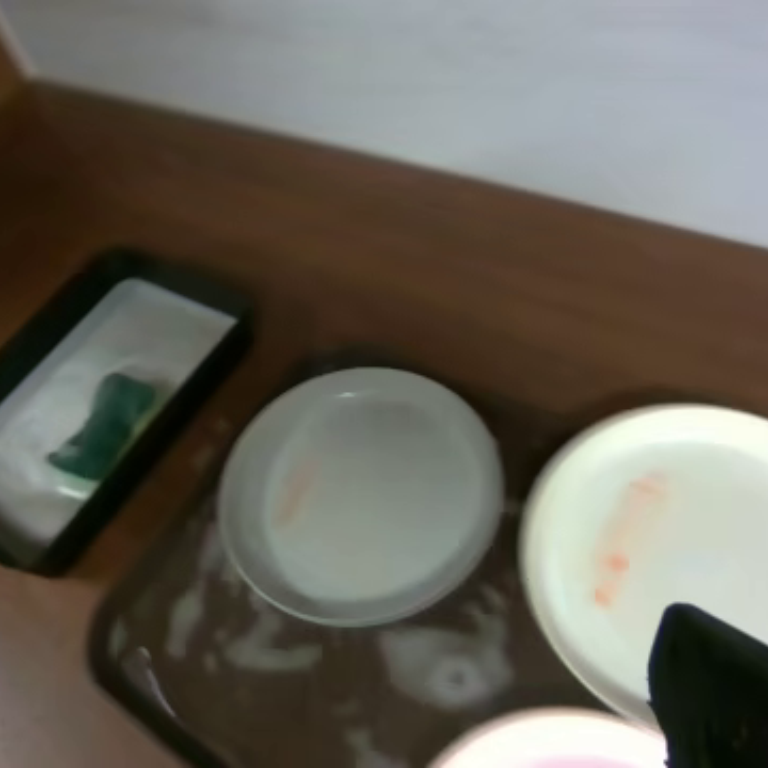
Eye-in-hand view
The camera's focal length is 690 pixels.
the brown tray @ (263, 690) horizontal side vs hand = left
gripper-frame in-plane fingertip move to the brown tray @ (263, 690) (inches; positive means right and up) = [-1.3, -10.7]
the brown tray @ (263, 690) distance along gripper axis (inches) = 9.0
